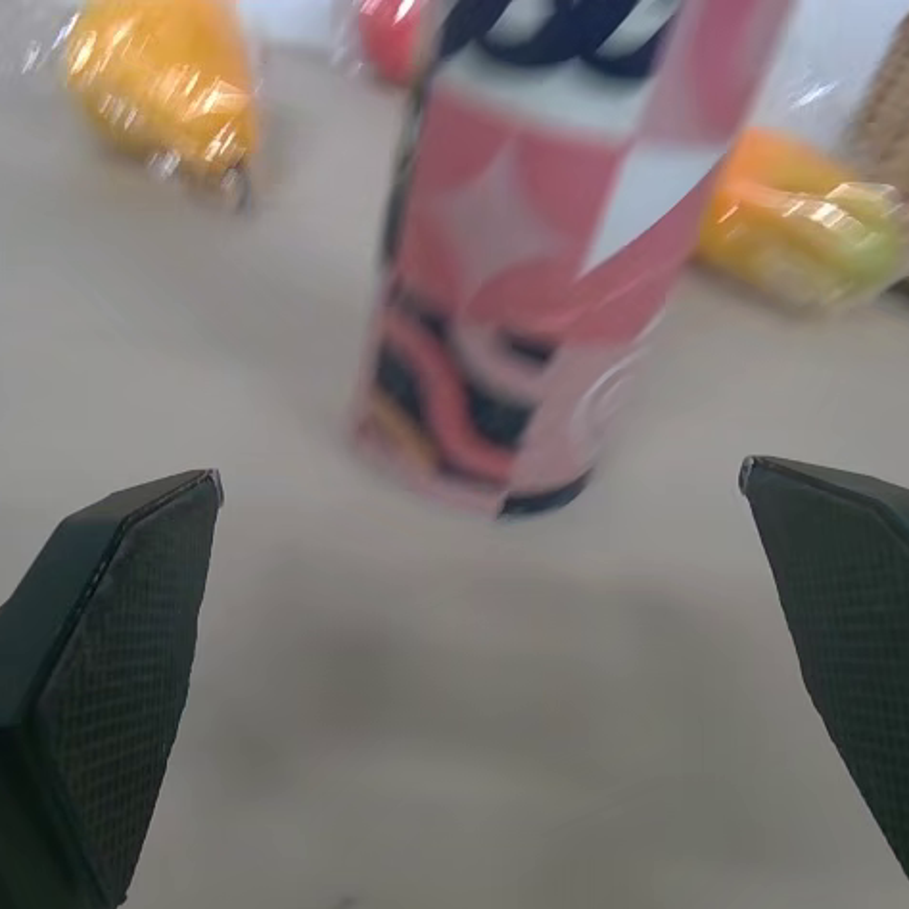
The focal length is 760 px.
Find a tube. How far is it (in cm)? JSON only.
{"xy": [557, 248], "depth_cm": 14.4}
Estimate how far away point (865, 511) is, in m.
0.076
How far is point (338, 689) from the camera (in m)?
0.116
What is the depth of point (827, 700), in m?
0.083
